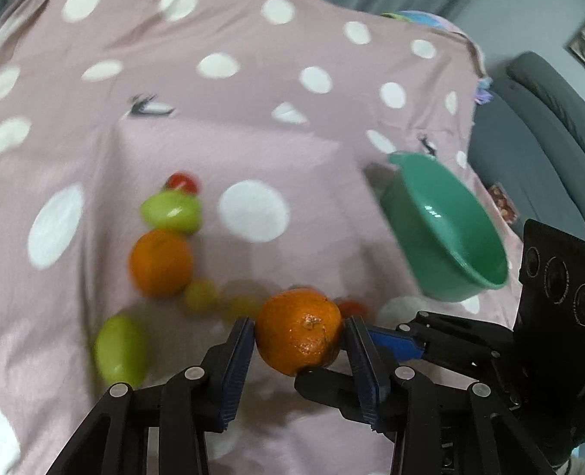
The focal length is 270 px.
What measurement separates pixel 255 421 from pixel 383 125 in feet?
1.881

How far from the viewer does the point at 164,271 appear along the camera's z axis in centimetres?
15.4

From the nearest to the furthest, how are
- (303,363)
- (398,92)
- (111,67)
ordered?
(303,363) < (111,67) < (398,92)

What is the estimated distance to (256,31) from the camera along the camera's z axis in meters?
0.398

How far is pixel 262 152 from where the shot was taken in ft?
0.934

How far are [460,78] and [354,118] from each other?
0.398m

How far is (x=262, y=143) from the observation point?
0.935 feet

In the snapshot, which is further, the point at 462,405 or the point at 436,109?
the point at 436,109

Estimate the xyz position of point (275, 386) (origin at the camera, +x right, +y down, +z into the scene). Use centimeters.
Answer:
(-1.3, 10.6, 16.9)

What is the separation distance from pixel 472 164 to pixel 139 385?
0.897 m

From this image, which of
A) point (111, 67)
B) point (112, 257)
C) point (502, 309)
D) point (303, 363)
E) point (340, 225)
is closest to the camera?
point (303, 363)

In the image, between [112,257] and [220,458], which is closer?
[220,458]

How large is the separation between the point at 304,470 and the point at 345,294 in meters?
0.155

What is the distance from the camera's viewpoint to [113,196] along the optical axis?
0.180m

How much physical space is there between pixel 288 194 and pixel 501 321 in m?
0.415

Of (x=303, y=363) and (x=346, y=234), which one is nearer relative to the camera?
(x=303, y=363)

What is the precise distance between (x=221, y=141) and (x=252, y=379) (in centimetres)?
22.7

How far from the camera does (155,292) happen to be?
0.507 feet

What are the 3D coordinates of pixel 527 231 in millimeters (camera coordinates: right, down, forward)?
(138, -6, 111)

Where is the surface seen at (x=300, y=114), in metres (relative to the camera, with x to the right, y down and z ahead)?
(0.012, -0.195, 0.391)

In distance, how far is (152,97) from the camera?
0.289 metres

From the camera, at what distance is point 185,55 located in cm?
35.9

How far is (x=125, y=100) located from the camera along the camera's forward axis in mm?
265
